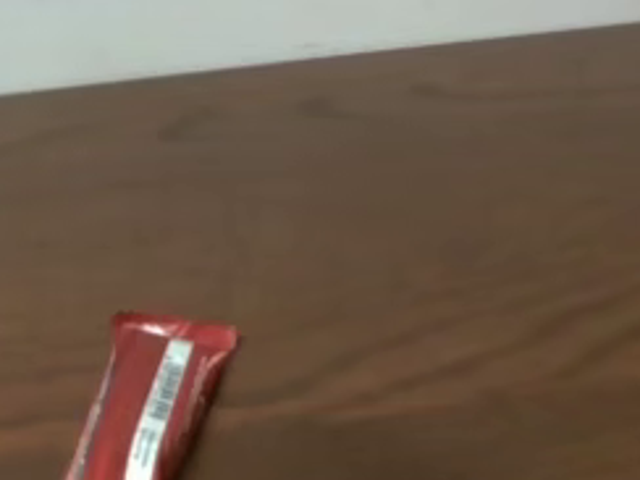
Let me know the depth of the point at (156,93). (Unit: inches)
Around 22.3 inches

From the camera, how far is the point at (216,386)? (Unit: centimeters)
Around 34.0 centimeters

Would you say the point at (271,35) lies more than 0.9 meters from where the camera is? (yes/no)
No

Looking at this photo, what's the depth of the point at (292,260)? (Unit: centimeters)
Around 40.6 centimeters

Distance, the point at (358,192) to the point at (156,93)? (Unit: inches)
Around 7.4 inches

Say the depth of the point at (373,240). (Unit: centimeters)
Around 41.8 centimeters

